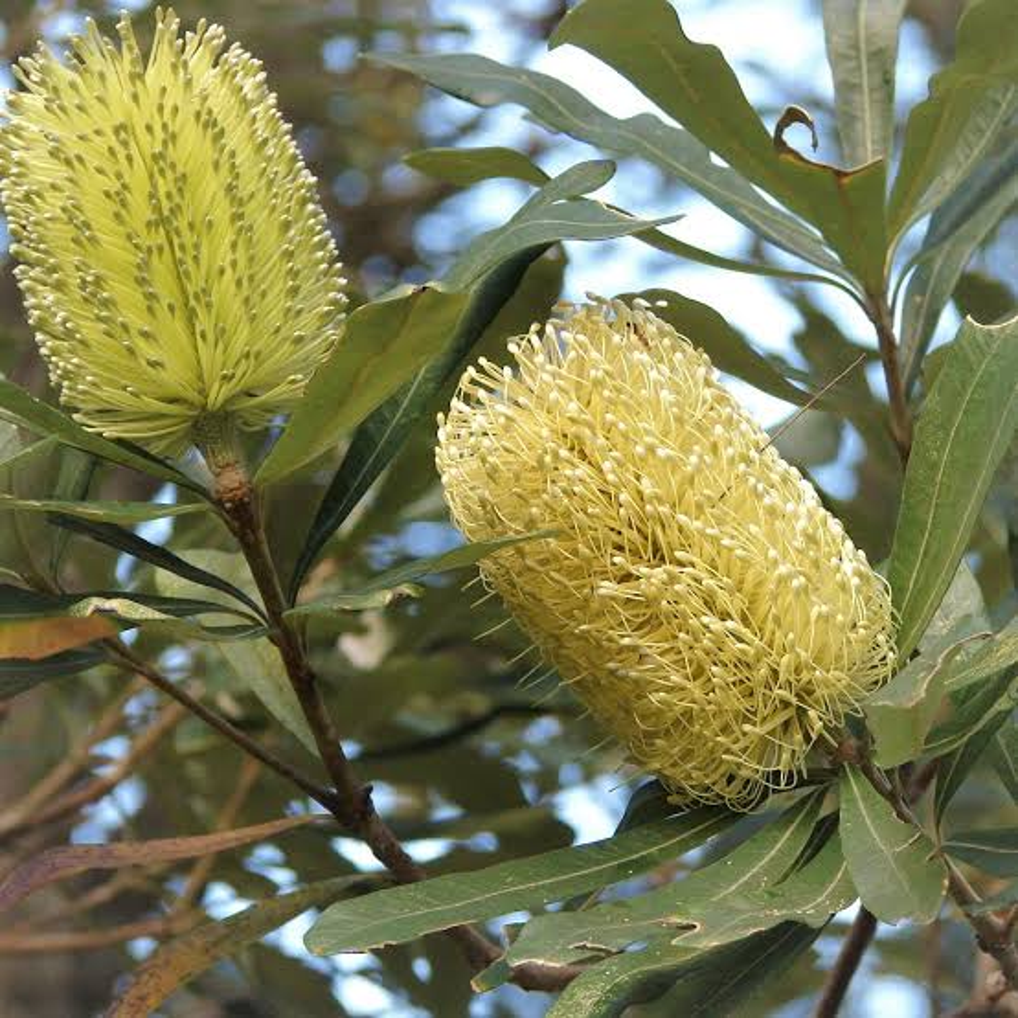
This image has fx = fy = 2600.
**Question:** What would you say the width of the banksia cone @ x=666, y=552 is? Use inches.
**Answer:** 2.5 in.

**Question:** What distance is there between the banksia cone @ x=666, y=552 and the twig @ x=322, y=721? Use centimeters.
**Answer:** 9.6 cm.

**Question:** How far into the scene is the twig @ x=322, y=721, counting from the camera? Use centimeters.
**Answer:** 58.4 cm.

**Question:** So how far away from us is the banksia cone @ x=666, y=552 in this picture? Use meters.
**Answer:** 0.538 m.

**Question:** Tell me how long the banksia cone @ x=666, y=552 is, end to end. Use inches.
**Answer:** 4.1 in.

